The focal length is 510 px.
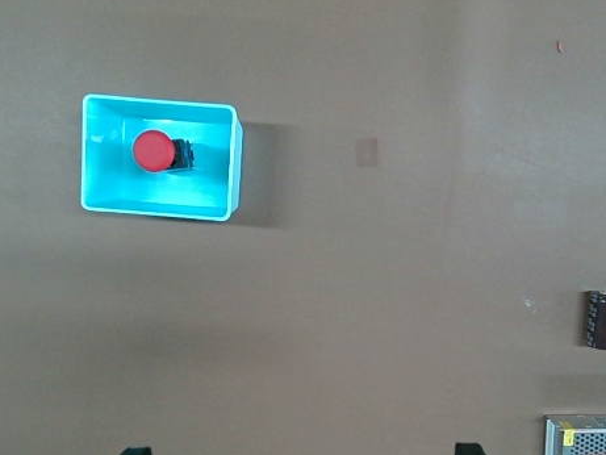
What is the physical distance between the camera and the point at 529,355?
0.553 metres

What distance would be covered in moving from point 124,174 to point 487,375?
462 millimetres

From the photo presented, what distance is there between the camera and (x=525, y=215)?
54.4 centimetres

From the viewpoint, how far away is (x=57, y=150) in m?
0.578

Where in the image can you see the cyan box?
(225, 161)

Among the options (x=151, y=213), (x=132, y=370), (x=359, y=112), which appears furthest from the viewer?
(x=132, y=370)

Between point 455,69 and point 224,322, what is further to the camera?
point 224,322

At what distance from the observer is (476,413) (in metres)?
0.562

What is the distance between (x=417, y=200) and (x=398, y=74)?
135mm

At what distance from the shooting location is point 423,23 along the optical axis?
1.773 feet

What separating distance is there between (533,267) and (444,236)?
105 millimetres

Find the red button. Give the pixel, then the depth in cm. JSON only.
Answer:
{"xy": [154, 149], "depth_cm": 48.4}

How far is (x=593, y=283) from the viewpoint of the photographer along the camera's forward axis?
21.38 inches

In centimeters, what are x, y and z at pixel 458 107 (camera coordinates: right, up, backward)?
(16.6, 12.8, -54.3)

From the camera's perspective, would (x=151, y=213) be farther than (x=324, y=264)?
No

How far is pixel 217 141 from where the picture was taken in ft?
1.852

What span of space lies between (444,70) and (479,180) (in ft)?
0.401

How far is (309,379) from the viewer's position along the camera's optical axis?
573 millimetres

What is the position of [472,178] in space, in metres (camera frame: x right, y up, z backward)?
(0.184, 0.053, -0.546)
